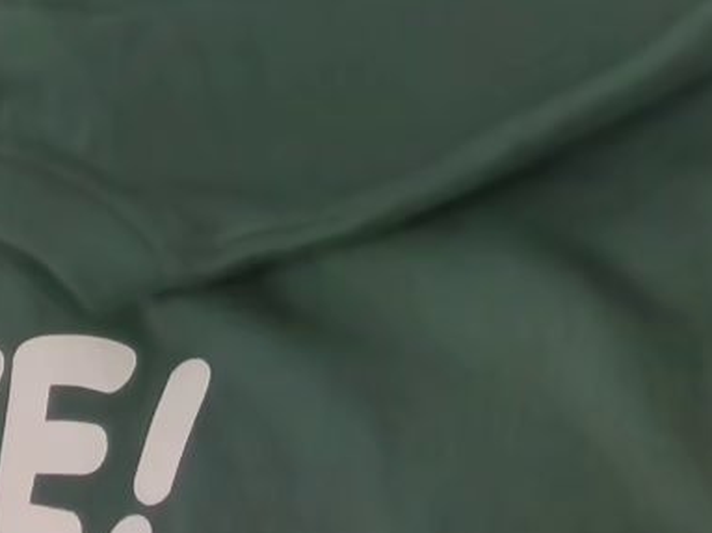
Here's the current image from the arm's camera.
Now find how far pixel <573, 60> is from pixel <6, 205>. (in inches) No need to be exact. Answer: About 6 in, straight-line.
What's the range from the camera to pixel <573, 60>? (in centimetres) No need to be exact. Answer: Roughly 25 cm.
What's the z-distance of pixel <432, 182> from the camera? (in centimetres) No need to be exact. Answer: It's roughly 26 cm from the lens.
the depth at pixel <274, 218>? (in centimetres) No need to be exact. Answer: The camera is 27 cm from pixel <274, 218>.
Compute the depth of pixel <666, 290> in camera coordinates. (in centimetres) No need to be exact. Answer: About 24 cm.
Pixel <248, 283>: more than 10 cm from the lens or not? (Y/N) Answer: Y
